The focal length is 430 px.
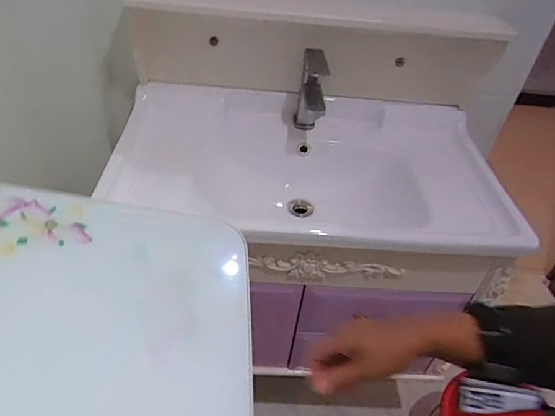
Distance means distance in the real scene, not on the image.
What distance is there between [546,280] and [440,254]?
1.275 metres

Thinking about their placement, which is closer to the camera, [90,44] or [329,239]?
[329,239]

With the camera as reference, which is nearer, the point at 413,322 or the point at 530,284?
the point at 413,322

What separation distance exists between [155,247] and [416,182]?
64.0 cm

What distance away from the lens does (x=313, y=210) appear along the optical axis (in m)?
1.012

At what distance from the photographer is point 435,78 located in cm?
99.1

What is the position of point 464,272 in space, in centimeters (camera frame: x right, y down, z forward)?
(35.3, 12.2, 81.5)

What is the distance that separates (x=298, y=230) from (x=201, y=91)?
44.2cm

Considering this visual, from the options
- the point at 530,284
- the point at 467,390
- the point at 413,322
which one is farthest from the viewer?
the point at 530,284

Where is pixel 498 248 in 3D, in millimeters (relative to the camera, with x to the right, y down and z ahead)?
(387, 71, 754)

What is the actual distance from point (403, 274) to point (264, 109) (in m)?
0.493

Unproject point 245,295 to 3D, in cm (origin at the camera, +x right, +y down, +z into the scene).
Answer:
(-4.3, 11.9, 58.4)

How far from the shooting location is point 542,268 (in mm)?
1810

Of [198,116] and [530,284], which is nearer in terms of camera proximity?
[198,116]

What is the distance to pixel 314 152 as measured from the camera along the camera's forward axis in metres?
1.022

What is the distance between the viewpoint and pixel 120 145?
0.861 m

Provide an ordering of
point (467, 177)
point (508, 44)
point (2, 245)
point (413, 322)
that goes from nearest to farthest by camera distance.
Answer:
1. point (413, 322)
2. point (2, 245)
3. point (508, 44)
4. point (467, 177)

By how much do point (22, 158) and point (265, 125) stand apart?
529mm

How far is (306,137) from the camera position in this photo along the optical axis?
1.017 metres

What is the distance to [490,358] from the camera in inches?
15.72

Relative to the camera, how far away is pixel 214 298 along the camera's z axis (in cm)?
58.3

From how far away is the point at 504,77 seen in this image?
0.986 meters

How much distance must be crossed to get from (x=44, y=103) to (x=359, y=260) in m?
0.729
